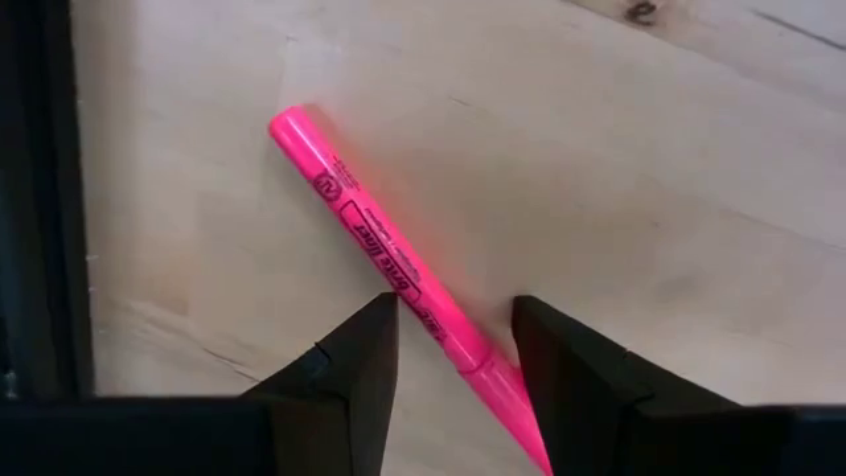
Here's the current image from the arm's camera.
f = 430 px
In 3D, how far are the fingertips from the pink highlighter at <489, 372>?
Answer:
Roughly 1.5 cm
